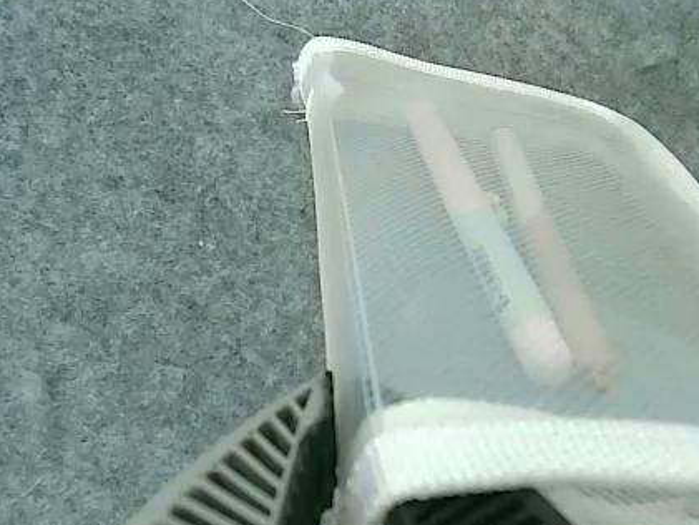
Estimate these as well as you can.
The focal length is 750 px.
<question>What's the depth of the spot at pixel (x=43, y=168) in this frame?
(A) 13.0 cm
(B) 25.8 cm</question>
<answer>B</answer>
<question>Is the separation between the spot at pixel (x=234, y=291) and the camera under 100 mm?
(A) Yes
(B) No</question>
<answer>B</answer>
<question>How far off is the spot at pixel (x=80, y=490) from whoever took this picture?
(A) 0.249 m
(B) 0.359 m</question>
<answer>A</answer>
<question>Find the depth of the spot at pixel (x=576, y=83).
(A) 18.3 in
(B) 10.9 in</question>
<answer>B</answer>
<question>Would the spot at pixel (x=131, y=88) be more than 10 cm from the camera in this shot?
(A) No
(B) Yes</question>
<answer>B</answer>
